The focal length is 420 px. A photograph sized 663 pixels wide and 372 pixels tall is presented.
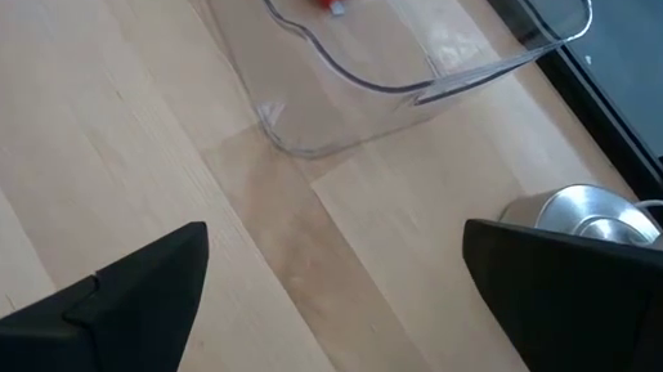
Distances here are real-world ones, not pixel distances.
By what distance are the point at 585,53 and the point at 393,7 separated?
6.152 ft

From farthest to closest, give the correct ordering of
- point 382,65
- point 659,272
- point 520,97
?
point 520,97
point 382,65
point 659,272

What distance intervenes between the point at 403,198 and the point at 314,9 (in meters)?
0.15

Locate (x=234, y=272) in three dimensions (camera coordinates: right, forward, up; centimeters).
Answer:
(-5.2, 22.4, -4.6)

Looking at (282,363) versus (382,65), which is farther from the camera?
(382,65)

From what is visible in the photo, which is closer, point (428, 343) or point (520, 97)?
point (428, 343)

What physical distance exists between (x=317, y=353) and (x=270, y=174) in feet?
0.34

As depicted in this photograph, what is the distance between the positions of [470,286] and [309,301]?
10.9cm

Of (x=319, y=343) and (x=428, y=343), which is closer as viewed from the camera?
(x=319, y=343)

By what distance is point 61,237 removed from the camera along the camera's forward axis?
0.20m

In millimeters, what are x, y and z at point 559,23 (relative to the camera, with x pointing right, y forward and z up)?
(193, 361, 138)

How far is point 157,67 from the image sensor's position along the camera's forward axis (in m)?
0.24

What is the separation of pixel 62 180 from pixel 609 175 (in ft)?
1.29

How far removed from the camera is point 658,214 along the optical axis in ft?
1.10

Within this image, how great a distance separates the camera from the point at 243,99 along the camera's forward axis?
0.26 meters

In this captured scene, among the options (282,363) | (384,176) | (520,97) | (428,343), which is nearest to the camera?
(282,363)

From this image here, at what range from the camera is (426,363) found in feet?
0.82

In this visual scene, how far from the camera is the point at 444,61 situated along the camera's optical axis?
32.7cm

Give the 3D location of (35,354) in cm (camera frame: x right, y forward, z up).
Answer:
(-3.4, 4.7, -2.0)

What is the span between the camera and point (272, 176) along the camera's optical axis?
0.812ft

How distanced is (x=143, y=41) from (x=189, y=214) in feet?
0.36

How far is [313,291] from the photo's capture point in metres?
0.24

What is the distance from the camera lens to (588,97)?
0.35 meters
